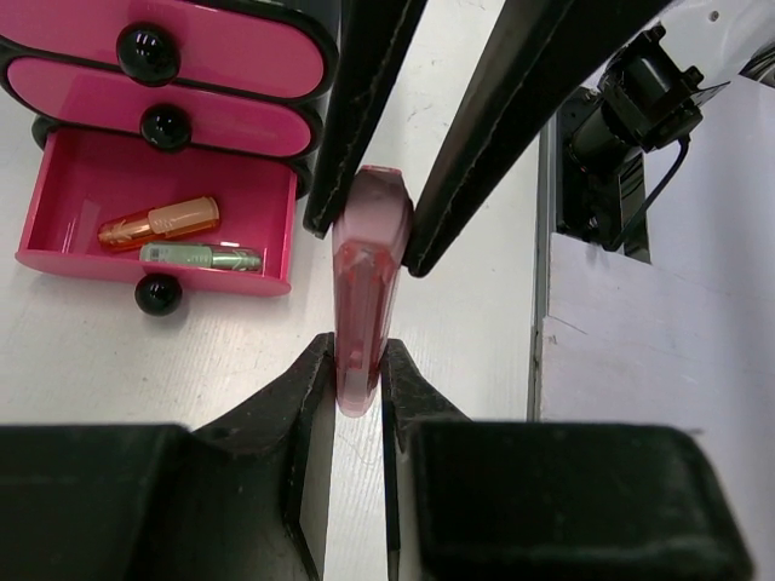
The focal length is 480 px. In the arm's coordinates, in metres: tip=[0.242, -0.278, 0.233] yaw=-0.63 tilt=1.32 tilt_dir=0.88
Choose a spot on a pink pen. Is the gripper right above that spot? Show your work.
Pink pen: pixel (372, 229)
Where the gripper would land: (361, 348)
Error right in the picture: about -0.013 m (measured parallel to the ground, though from here the point appears right of the landing spot)
Error up in the picture: about -0.003 m
Picture right, in the arm's axes = (cos(yaw), sin(yaw)) = (cos(-0.63), sin(-0.63)) = (0.808, -0.589)
Picture up, in the arm's axes = (-sin(yaw), cos(yaw)) = (0.589, 0.808)
Move = error right * picture right + error up * picture up = -0.013 * (0.808, -0.589) + (-0.003) * (0.589, 0.808) = (-0.012, 0.005) m
Goal = tip + move = (0.242, -0.278) + (-0.012, 0.005) = (0.230, -0.273) m
Distance to move = sqrt((-0.012)^2 + 0.005^2) = 0.013 m
Lined up (within 0.02 m)? 0.013 < 0.02, so yes
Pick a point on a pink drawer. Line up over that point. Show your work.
Pink drawer: pixel (101, 176)
Where the gripper would land: (361, 348)
Error right in the picture: about -0.167 m
Error up in the picture: about 0.181 m
Picture right, in the arm's axes = (cos(yaw), sin(yaw)) = (cos(-0.63), sin(-0.63)) = (0.808, -0.589)
Picture up, in the arm's axes = (-sin(yaw), cos(yaw)) = (0.589, 0.808)
Move = error right * picture right + error up * picture up = -0.167 * (0.808, -0.589) + 0.181 * (0.589, 0.808) = (-0.028, 0.245) m
Goal = tip + move = (0.242, -0.278) + (-0.028, 0.245) = (0.214, -0.033) m
Distance to move = sqrt((-0.028)^2 + 0.245^2) = 0.247 m
Lined up before moving (within 0.02 m)? 0.247 >= 0.02, so no
